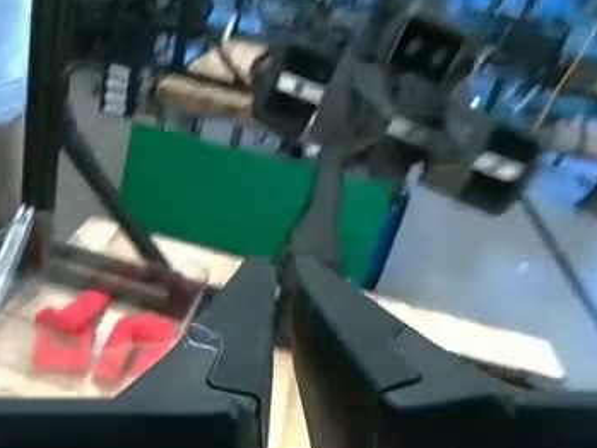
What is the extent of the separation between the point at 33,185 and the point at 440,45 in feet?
1.716

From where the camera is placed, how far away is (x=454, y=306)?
2.645 m

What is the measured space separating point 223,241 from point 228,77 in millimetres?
549

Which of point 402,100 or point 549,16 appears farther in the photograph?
point 549,16

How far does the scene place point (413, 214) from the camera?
11.416 ft

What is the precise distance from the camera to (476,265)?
3.073 m

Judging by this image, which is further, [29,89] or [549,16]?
[549,16]

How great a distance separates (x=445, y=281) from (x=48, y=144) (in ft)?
8.024

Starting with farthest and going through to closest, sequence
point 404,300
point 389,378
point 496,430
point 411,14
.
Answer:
point 404,300 > point 411,14 > point 389,378 > point 496,430

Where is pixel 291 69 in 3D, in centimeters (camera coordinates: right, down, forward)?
(-0.5, -10.4, 36.9)

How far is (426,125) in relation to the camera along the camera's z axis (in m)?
0.370

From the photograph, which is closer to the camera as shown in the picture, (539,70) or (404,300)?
(404,300)

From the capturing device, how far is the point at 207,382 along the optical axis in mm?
61

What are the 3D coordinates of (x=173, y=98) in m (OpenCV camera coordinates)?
(-0.383, -0.385, 1.654)

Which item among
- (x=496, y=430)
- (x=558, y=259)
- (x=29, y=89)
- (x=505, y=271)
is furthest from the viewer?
(x=558, y=259)

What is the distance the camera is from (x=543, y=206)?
4154mm

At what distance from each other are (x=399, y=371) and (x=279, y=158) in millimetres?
1633

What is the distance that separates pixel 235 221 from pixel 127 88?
2.037 feet

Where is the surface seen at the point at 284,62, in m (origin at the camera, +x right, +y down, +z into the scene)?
(-0.010, -0.108, 0.366)

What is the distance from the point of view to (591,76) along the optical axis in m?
4.562

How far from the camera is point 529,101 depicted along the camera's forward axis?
463.5cm

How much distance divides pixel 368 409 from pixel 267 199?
1659mm

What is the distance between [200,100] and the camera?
1.654m
